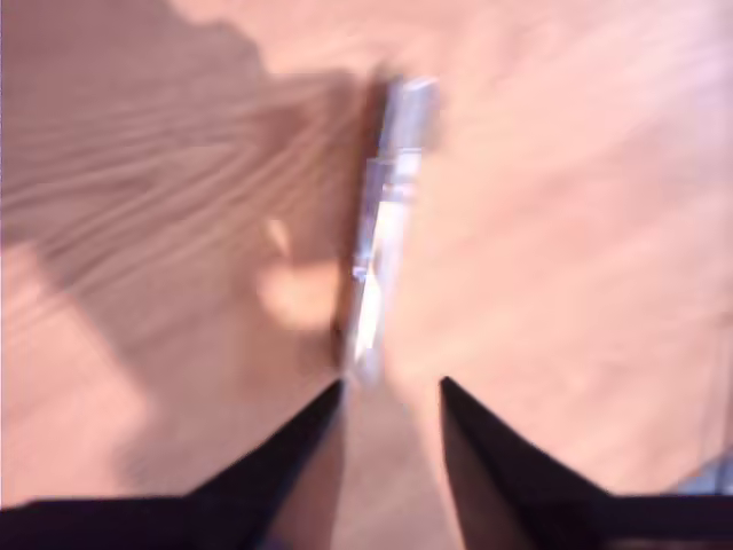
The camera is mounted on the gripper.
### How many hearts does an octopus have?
An octopus has three hearts.

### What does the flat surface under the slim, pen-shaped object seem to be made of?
Wood

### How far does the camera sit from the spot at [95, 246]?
About 16.1 cm.

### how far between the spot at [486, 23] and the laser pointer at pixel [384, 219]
About 7.4 cm.

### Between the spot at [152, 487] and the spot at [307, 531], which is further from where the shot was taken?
The spot at [152, 487].

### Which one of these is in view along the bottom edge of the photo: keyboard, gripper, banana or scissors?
Gripper

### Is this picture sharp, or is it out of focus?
Blurry and out of focus

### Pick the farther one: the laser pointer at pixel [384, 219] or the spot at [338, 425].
The laser pointer at pixel [384, 219].

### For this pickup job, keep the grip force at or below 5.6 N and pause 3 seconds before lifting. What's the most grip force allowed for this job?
5.6 N

